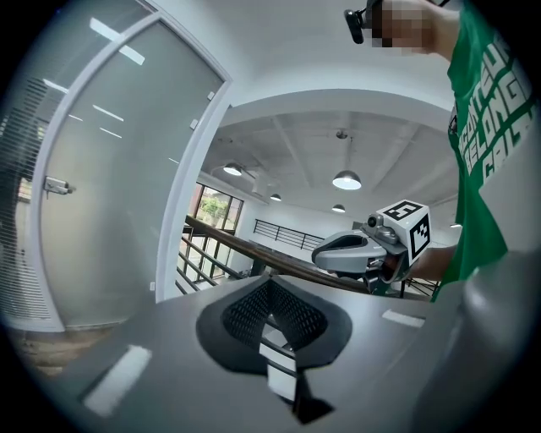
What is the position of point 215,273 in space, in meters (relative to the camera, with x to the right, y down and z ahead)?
(-2.720, 2.985, 5.784)

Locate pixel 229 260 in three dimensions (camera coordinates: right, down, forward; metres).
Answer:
(-2.206, 2.535, 6.508)

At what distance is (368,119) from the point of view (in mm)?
1899

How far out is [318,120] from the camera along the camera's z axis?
2405 mm

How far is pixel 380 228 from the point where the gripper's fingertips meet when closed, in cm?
18.5

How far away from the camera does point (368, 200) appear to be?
4884 mm

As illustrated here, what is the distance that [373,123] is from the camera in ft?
6.339

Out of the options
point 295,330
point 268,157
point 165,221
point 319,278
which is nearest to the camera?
point 295,330

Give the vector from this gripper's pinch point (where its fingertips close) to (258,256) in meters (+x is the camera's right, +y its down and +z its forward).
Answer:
(-0.077, 0.189, 0.594)

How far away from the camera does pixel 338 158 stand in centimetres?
345.4

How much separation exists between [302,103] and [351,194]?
557.7cm

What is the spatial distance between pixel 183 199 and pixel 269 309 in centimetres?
105.8

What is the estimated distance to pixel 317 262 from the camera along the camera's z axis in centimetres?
17.2

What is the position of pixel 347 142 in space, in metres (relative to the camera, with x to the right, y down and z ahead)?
(1.971, -1.825, 2.704)

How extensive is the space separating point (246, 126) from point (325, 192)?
4420 mm

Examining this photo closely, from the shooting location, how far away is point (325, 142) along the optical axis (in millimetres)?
2987

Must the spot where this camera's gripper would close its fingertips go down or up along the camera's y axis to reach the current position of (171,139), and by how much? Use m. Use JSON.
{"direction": "up", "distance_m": 0.602}

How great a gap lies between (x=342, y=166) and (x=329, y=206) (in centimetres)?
227.2

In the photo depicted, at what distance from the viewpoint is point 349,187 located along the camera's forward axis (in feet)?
7.015

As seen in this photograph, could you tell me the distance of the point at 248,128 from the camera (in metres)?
3.093

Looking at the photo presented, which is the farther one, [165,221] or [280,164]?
[280,164]

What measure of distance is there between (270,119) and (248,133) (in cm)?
83.8

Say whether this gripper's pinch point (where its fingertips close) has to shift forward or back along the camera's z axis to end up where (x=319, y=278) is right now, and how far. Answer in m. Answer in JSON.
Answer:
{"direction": "forward", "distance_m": 0.437}

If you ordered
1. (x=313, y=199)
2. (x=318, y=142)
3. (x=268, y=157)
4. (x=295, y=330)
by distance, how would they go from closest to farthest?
(x=295, y=330)
(x=318, y=142)
(x=268, y=157)
(x=313, y=199)

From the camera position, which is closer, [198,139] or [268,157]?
[198,139]

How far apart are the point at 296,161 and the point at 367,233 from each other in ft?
14.199

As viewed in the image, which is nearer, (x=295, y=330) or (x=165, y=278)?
(x=295, y=330)
